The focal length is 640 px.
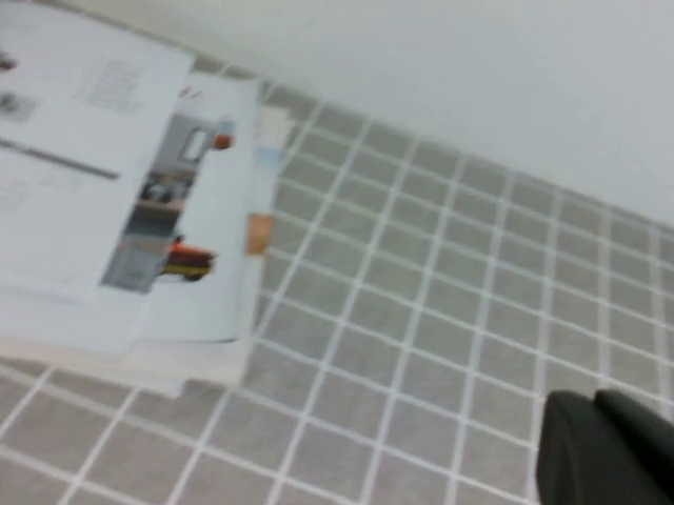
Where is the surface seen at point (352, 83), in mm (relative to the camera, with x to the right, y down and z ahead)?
(16, -169, 591)

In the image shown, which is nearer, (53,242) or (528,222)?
(53,242)

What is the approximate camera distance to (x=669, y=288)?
21.78 inches

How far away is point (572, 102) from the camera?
55.2cm

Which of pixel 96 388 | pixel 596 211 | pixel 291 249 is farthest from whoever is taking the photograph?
pixel 596 211

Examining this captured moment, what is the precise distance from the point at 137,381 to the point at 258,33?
0.352 metres

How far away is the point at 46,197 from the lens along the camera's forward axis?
423mm

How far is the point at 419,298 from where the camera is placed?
47.1 centimetres

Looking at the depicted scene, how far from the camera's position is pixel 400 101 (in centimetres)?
59.1

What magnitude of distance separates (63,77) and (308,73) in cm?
21.0

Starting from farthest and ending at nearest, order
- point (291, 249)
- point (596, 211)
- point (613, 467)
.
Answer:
point (596, 211) > point (291, 249) > point (613, 467)

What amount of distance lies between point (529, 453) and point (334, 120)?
33.5 centimetres

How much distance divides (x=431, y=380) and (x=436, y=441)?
4.3 cm

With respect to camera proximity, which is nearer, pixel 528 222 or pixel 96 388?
pixel 96 388

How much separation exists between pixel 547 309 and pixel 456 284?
0.074 meters

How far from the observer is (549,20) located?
51.1 centimetres

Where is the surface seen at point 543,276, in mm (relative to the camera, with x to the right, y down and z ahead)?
(170, 8, 522)

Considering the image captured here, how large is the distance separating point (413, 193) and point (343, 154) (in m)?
0.070

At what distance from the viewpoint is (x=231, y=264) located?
0.436m

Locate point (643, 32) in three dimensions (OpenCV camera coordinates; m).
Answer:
(0.239, -0.182, 0.498)

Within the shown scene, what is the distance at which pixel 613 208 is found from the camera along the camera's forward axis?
2.001 feet

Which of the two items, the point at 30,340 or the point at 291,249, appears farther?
the point at 291,249

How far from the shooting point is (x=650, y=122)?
0.547 metres
